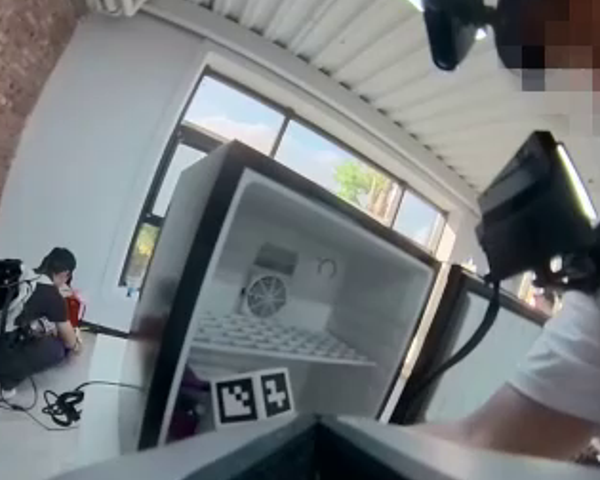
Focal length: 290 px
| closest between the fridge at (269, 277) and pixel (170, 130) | The fridge at (269, 277) |
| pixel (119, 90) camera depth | 6.7 feet |
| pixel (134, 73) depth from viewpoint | 6.8 feet |
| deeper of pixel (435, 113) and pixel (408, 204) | Pixel (408, 204) |
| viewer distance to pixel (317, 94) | 8.4 feet |
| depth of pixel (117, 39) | 6.5 feet |
